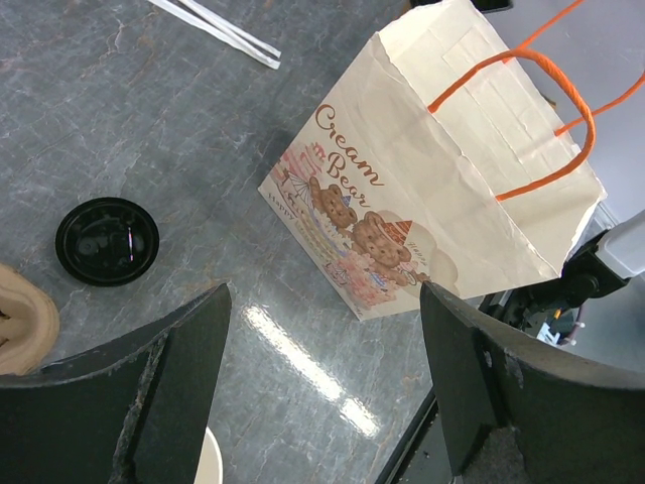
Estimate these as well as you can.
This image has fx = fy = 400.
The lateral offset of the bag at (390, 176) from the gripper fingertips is 50 millimetres right.
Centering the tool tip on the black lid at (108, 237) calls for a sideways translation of 221 millimetres left.
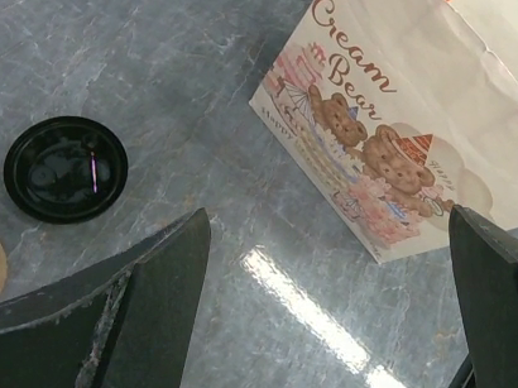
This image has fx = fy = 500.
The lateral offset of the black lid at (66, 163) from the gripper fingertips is 221 millimetres left.
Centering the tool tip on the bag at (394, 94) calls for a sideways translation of 42 millimetres right.
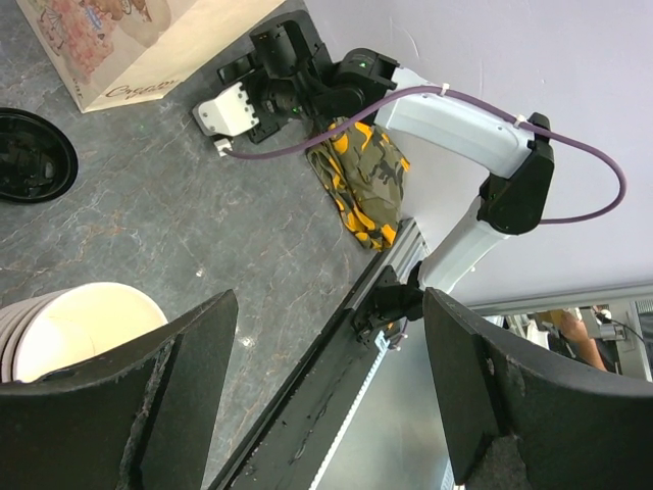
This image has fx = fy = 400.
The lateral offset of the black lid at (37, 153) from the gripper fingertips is 281 millimetres left.
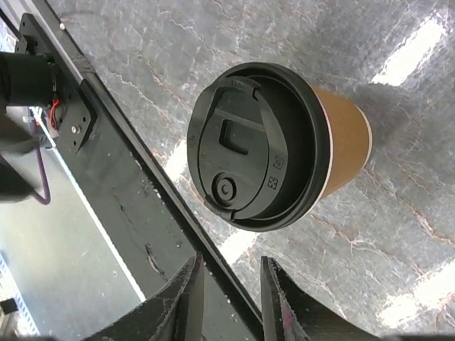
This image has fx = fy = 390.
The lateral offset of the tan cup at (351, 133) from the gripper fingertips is 68 millimetres right.
